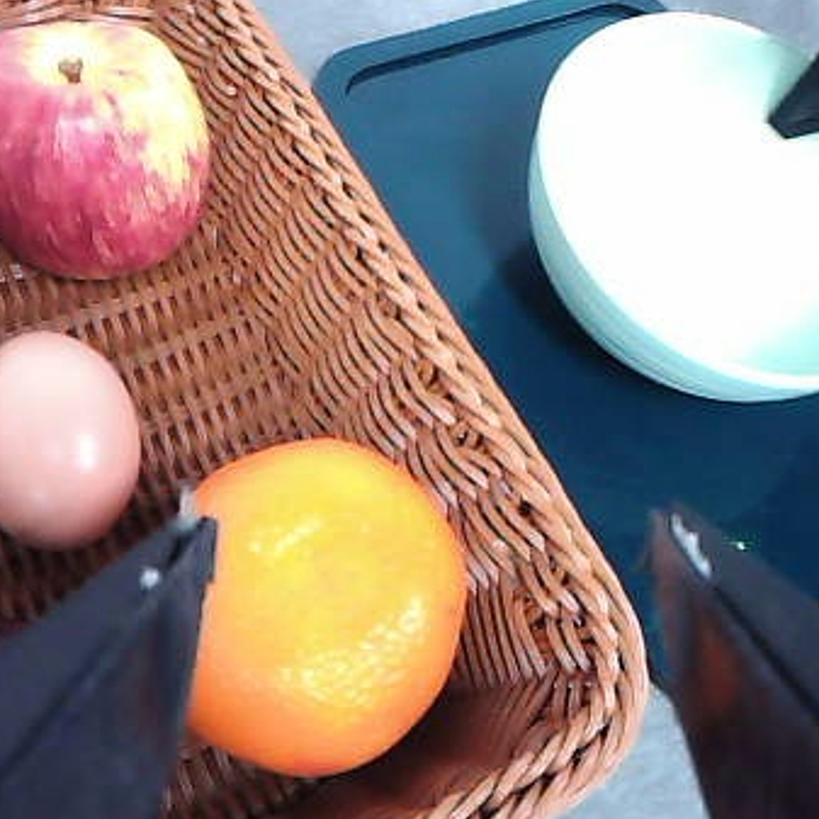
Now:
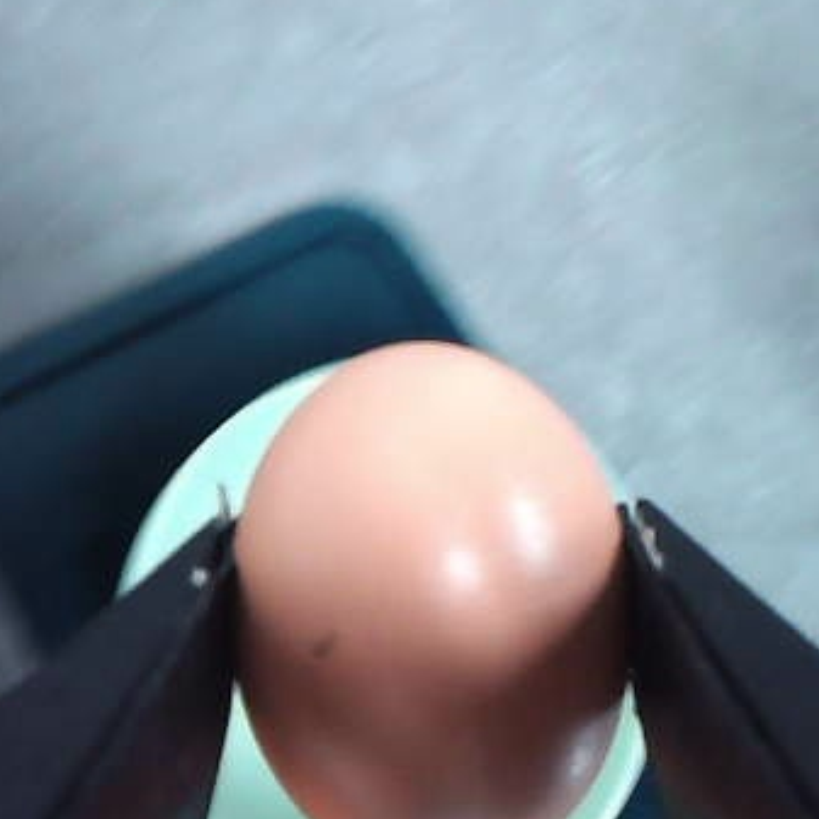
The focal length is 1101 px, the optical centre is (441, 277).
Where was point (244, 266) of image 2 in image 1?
[542, 18]
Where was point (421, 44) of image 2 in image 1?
out of view
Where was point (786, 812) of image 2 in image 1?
on the gripper
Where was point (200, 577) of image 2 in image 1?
on the gripper
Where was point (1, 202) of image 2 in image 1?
out of view
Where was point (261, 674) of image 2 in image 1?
on the gripper
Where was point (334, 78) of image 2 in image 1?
out of view
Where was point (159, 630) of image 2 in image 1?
on the gripper
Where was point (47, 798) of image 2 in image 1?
on the gripper
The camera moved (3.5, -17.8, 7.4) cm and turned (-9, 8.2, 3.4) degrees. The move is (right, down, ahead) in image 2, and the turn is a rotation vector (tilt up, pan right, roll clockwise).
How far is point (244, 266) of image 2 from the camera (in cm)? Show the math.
Same point in image 1: (542, 18)
Lens distortion: small
Without the rotation = (542, 18) rotated by (9, -8.2, -3.4) degrees = (363, -174)
Parallax in y = -174 - 266 = -440 px
Pixels from centre = -174 - 277 = -451 px
Depth = (focal length * move down - pixels from centre * move ahead) / parallax = (1101 * (-17.8) - (-451) * 7.4) / (-440) = (-19597.8 - (-3337.4)) / (-440) = -16260.4 / (-440) = 37.0 cm
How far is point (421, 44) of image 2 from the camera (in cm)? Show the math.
Same point in image 1: out of view, so can't triangulate
Estimated depth ~ 44.1 cm
